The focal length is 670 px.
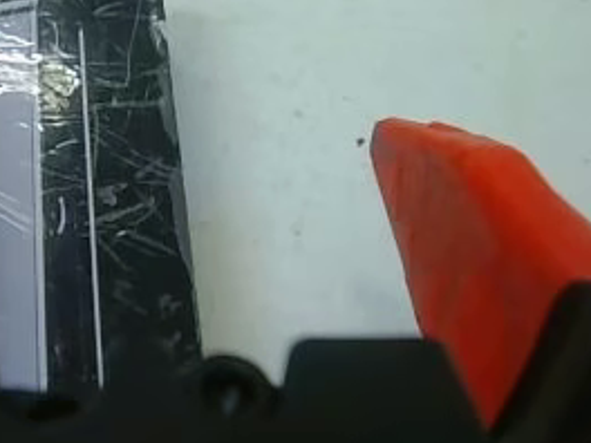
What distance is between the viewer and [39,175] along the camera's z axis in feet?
0.364

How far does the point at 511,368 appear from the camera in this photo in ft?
0.297

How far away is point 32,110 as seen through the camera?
0.115m

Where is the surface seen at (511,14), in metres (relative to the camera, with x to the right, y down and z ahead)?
(0.055, -0.054, 0.191)

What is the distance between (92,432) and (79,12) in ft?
0.316

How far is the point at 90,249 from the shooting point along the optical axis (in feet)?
0.357

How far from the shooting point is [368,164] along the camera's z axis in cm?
16.5

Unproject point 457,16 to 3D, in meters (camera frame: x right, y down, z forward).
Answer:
(0.041, -0.053, 0.186)

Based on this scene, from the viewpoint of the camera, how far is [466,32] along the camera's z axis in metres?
0.185

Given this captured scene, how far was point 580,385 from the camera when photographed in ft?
0.279

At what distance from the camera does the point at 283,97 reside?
0.164 meters

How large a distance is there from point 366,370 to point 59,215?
0.069 m

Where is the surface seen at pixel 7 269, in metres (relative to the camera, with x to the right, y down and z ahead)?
(-0.046, 0.008, 0.103)

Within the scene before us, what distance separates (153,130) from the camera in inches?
4.72

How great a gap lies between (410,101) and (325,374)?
0.411 ft

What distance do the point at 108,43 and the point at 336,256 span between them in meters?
0.069
